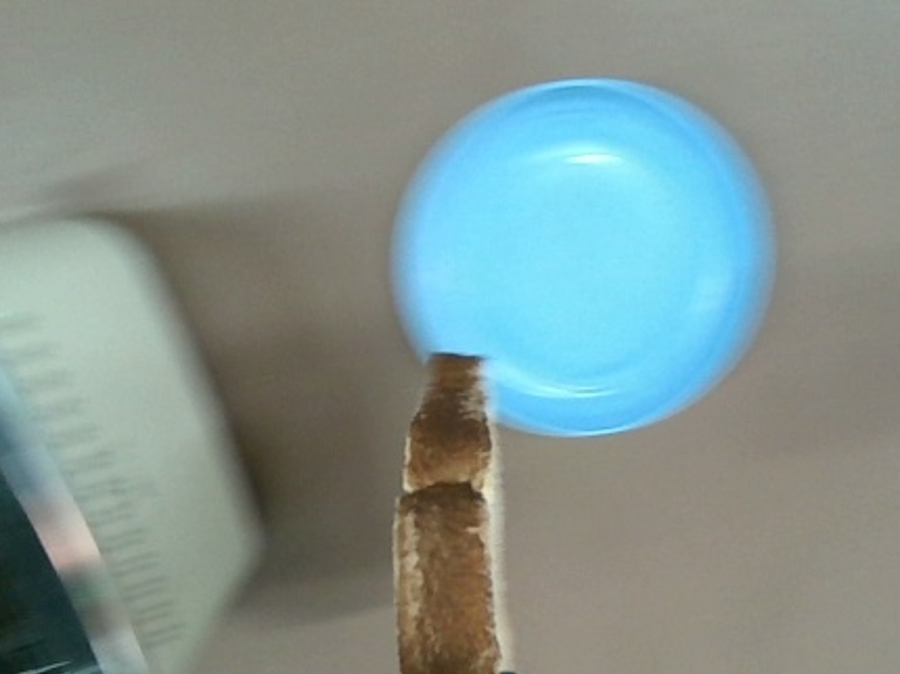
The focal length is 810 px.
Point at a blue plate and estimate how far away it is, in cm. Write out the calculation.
Location: (585, 245)
Edges: (582, 80), (582, 434)
Apparent span = 434 - 80 = 354 px
Real span ~ 20.0 cm
Depth = focal length * real span / apparent span = 810 * 20.0 / 354 = 45.8 cm
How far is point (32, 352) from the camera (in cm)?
34.5
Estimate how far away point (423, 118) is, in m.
0.452
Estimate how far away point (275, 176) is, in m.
0.462
